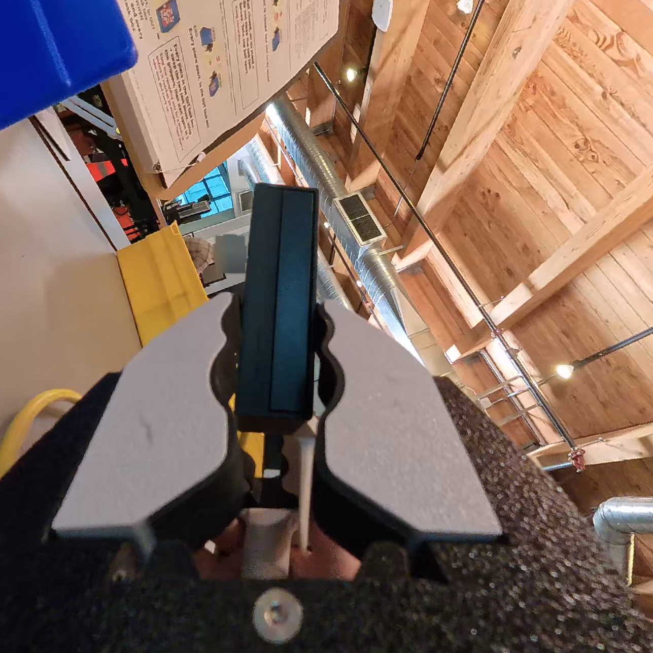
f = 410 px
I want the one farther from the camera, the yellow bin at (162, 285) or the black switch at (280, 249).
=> The yellow bin.
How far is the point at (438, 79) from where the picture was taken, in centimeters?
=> 384.1 cm.
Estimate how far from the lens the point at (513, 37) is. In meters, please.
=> 2.644 m.
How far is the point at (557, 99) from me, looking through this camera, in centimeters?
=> 292.5 cm.
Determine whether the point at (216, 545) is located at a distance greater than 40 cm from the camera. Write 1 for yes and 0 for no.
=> 0
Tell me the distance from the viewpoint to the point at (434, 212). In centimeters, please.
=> 416.3 cm.
